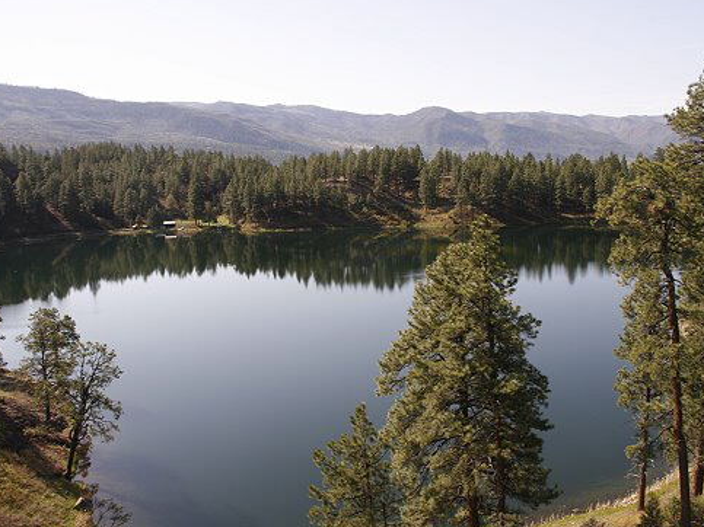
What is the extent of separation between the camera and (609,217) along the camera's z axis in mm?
20643

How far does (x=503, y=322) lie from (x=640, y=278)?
5.13 meters

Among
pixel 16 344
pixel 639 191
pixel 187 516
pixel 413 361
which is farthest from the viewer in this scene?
pixel 16 344

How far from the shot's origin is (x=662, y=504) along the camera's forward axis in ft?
86.1

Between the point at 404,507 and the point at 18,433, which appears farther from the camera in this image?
the point at 18,433

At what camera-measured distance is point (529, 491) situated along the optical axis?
78.7 feet

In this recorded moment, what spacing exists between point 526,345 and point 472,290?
373 centimetres

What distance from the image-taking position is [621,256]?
66.2ft

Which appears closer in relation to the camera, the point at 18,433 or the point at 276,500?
the point at 276,500

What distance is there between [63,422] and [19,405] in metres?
3.82

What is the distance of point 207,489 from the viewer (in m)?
40.9

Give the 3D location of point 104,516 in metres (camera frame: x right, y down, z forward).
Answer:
(-15.54, 15.91, 37.83)

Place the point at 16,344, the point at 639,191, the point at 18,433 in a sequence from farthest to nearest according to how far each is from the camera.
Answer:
1. the point at 16,344
2. the point at 18,433
3. the point at 639,191

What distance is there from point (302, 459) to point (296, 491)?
4.38 meters

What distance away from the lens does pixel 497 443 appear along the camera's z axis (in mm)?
23513

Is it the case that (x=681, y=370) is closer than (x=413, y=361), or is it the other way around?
(x=681, y=370)

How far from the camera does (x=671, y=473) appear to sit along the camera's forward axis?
34.3 m

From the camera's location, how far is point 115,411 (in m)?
42.6

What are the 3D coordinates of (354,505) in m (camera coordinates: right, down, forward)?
(0.15, 10.71, 26.15)

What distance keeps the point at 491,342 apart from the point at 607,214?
646cm

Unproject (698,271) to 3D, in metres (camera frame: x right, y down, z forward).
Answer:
(12.27, 0.29, 20.61)

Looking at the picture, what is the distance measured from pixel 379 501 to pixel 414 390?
18.5ft

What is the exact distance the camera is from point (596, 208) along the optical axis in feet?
69.8
